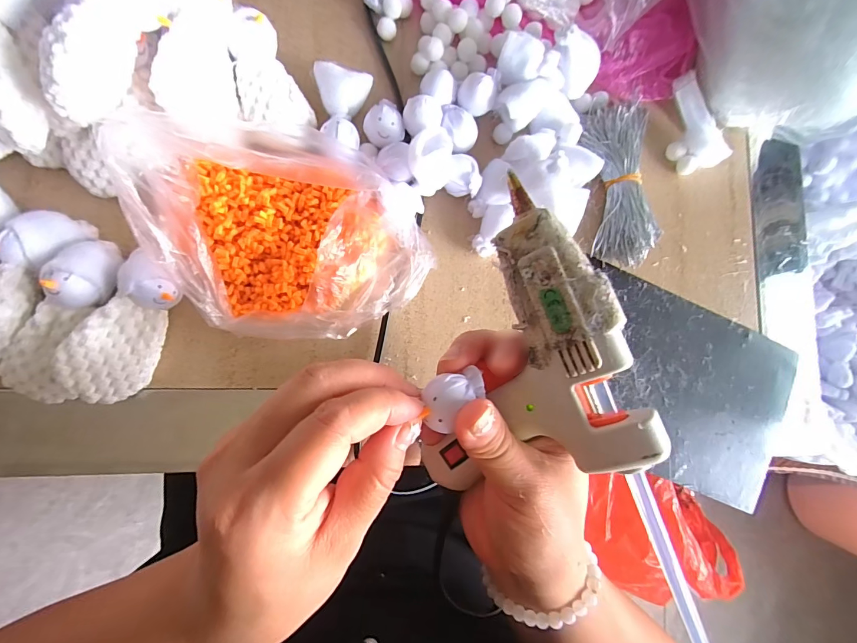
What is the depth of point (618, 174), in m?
0.260
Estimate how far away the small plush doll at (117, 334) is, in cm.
21.5
